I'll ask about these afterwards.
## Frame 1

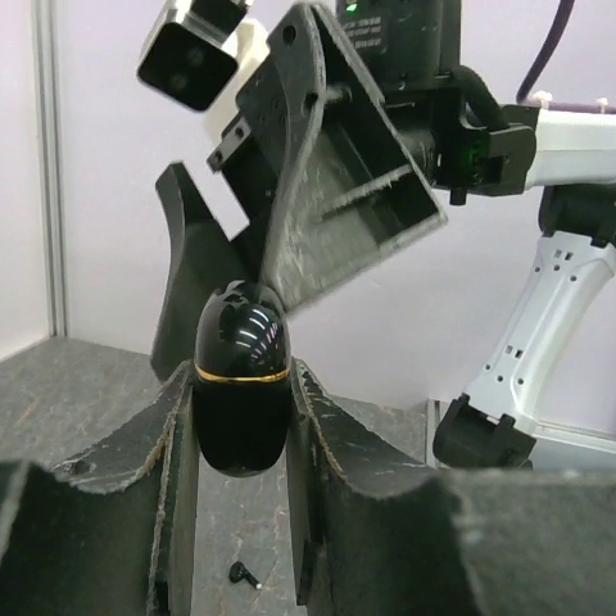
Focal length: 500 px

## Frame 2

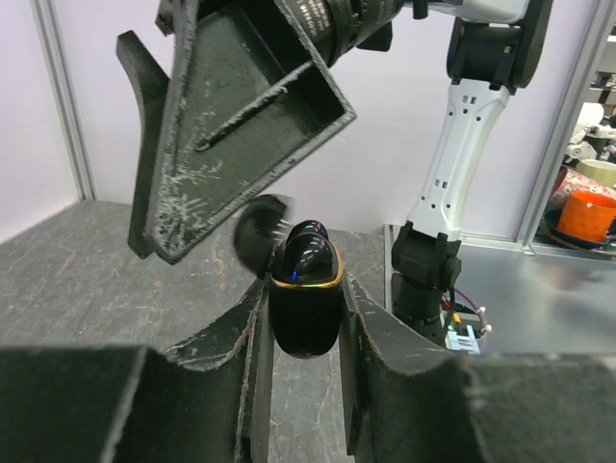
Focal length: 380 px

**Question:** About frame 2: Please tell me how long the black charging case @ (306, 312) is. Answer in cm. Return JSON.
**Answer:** {"answer_cm": 4.5}

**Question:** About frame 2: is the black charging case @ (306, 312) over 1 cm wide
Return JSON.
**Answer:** {"answer": true}

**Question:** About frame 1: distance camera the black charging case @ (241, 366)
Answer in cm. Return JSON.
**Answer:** {"answer_cm": 12.3}

